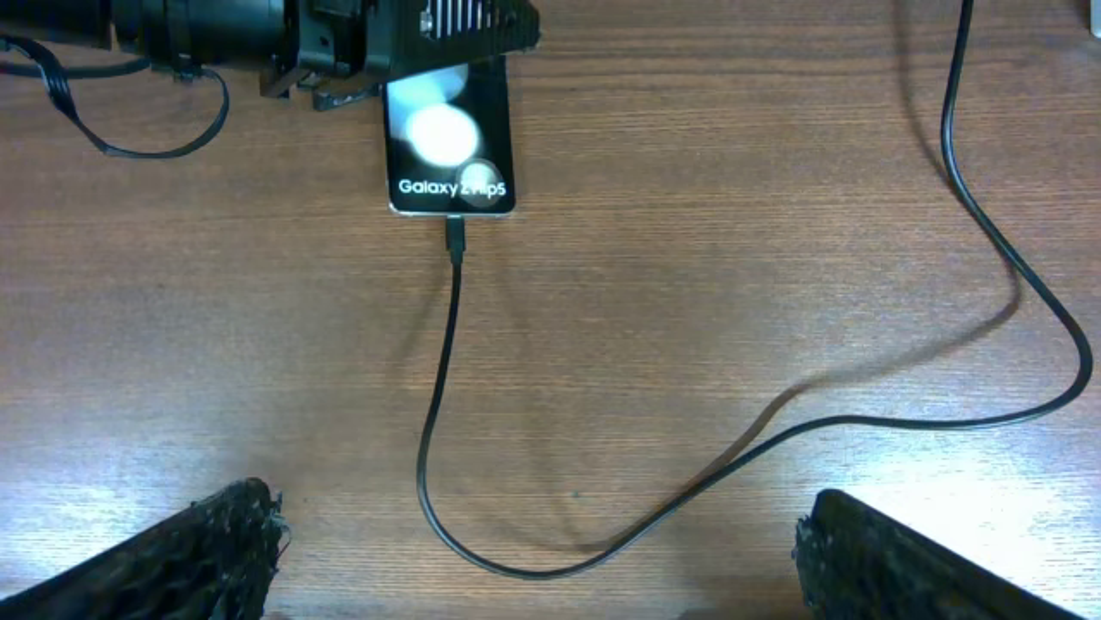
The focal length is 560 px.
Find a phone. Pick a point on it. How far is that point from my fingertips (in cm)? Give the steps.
Where the fingertips would meet: at (544, 513), depth ≈ 9.5 cm
Phone: at (449, 131), depth ≈ 32.4 cm
Forward = object depth - fingertip depth = 32.4 - 9.5 = 22.9 cm
Right of the fingertips ≈ -5.5 cm
Down from the fingertips ≈ -13.7 cm
Total distance = √(forward² + right² + down²) = √(22.9² + (-5.5)² + (-13.7)²) = 27.2 cm
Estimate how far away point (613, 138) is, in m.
0.323
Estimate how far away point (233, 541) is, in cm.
8.2
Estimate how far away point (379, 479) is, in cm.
32.9
